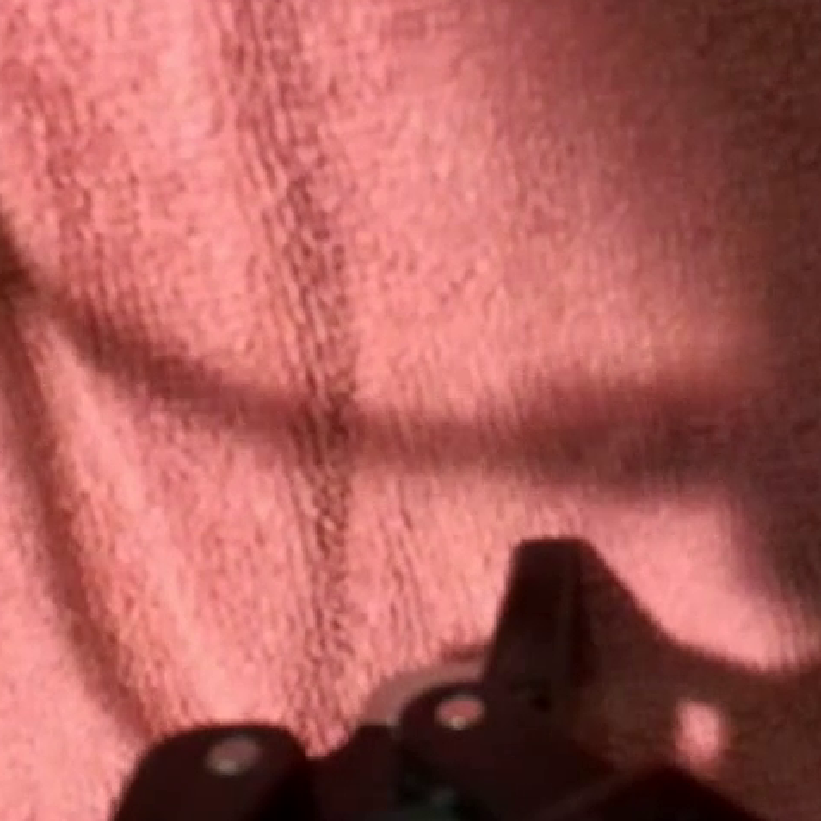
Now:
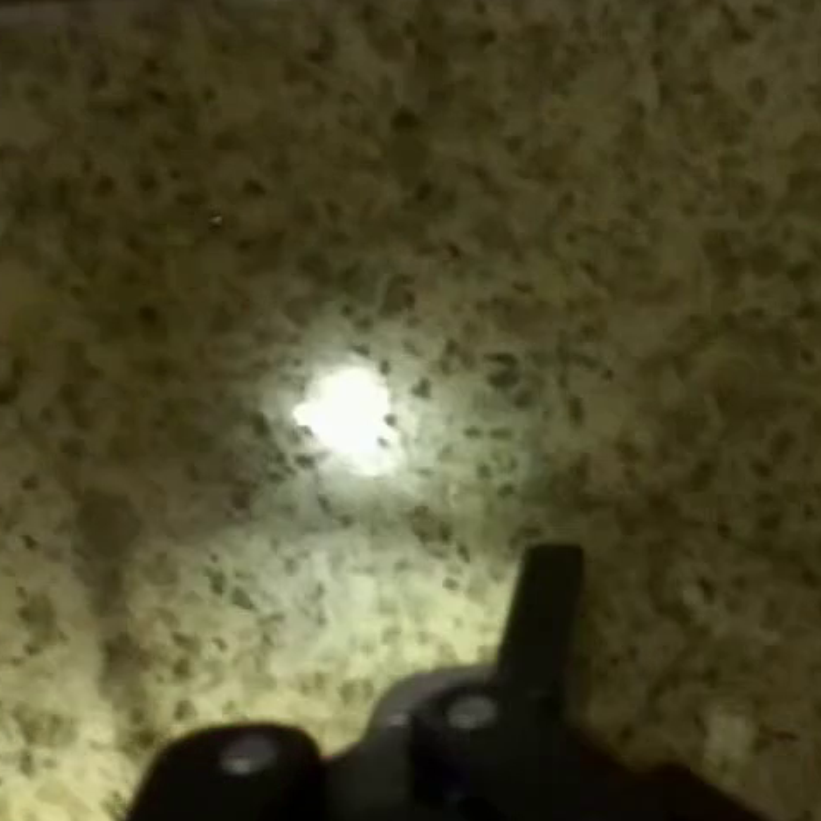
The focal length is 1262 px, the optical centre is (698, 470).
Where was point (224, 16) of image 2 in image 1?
out of view
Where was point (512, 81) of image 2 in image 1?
out of view
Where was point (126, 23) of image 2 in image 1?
out of view
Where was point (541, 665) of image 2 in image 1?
on the gripper
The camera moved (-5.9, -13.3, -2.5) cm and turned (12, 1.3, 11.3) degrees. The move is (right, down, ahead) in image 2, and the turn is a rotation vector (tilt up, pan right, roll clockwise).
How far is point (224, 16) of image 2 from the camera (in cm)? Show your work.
In image 1: out of view, so can't triangulate
Depth ≈ 17.3 cm
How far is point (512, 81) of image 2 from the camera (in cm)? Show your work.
In image 1: out of view, so can't triangulate
Depth ≈ 17.4 cm
